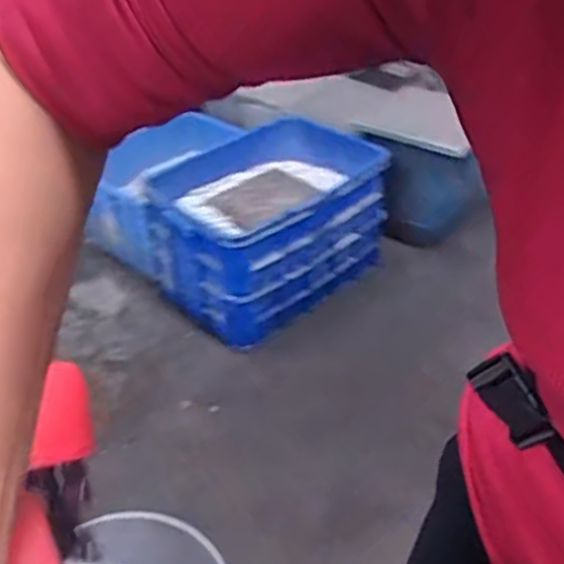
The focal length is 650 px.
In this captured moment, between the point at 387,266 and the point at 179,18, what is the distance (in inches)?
73.20

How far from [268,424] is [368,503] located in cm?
35.0

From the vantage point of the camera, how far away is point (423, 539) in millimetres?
626

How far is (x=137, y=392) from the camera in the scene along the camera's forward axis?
1.580 m

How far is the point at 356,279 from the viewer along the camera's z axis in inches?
79.69

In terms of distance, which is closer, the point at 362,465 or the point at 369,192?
the point at 362,465

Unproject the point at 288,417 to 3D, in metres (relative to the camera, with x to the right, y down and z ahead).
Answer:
(0.016, 0.353, 1.702)

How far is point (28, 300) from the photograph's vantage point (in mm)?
242

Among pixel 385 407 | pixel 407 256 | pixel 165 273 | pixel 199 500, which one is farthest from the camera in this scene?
pixel 407 256

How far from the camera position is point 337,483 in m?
1.549

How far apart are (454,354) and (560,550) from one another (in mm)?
1306

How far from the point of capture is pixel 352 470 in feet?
5.113

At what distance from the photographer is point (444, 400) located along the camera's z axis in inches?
62.59

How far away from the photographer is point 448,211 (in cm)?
214.2

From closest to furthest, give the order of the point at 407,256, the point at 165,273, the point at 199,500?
the point at 199,500 → the point at 165,273 → the point at 407,256

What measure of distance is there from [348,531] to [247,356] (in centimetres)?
59.6

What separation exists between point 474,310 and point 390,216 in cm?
49.6

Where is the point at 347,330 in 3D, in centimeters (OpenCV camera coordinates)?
(19.3, 14.3, 192.6)

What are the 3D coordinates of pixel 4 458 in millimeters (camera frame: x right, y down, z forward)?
(-98, 62, 227)

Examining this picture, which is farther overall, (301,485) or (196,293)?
(196,293)

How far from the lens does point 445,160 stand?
213.4 cm

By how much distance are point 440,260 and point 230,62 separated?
1.924 metres
